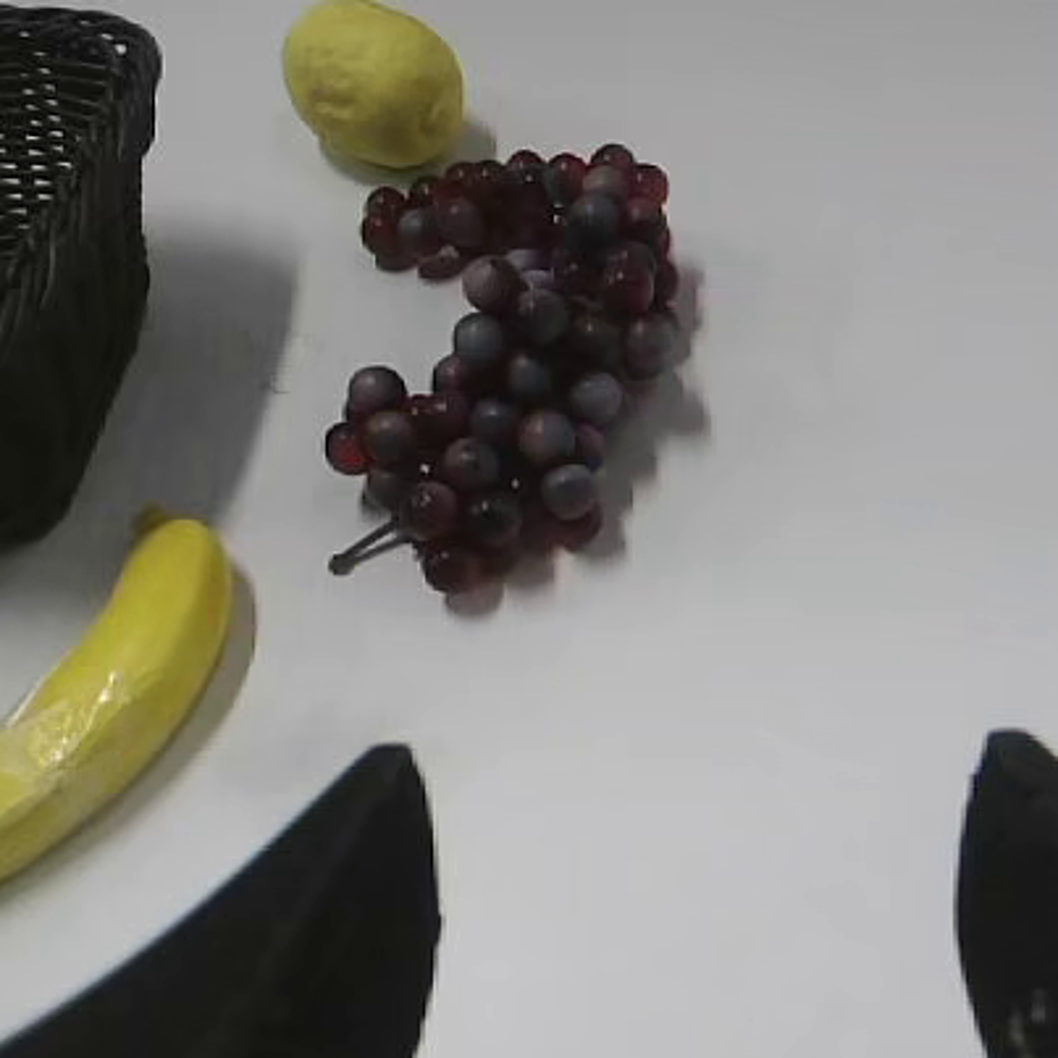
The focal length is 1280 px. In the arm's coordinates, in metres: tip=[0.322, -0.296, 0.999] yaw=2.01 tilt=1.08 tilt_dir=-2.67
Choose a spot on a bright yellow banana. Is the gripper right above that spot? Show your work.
Bright yellow banana: at (56, 733)
Spot straight below the gripper: below the image
Error right in the image: about -0.190 m
Error up in the image: about 0.137 m
Image right, in the arm's axes = (cos(yaw), sin(yaw)) = (cos(2.01), sin(2.01)) = (-0.425, 0.905)
Image up, in the arm's axes = (-sin(yaw), cos(yaw)) = (-0.905, -0.425)
Move = error right * image right + error up * image up = -0.190 * (-0.425, 0.905) + 0.137 * (-0.905, -0.425) = (-0.043, -0.230) m
Goal = tip + move = (0.322, -0.296) + (-0.043, -0.230) = (0.279, -0.526) m
Distance to move = sqrt((-0.043)^2 + (-0.230)^2) = 0.234 m
Lined up (within 0.02 m)? 0.234 >= 0.02, so no
